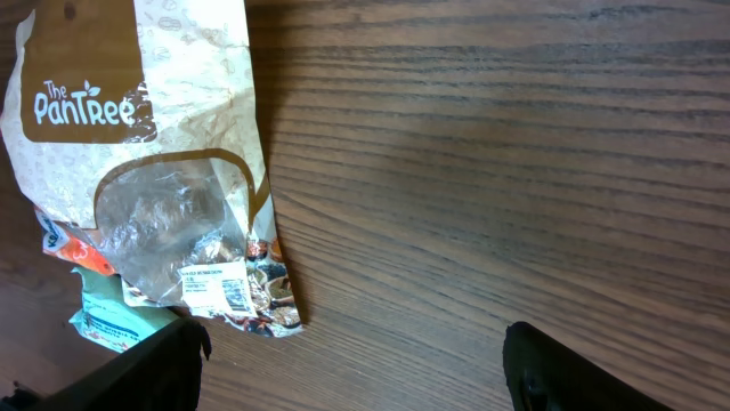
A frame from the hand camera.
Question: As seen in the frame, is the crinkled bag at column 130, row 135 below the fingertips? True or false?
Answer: False.

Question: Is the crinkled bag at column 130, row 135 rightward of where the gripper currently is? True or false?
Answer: False.

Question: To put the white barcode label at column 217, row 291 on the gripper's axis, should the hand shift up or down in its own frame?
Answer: down

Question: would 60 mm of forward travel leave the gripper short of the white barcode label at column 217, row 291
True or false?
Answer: True.

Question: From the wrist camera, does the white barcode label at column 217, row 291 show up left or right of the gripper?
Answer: left

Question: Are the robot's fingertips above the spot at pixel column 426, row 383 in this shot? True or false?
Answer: True.

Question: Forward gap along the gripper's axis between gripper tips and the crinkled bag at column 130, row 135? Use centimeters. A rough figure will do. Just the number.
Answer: 9

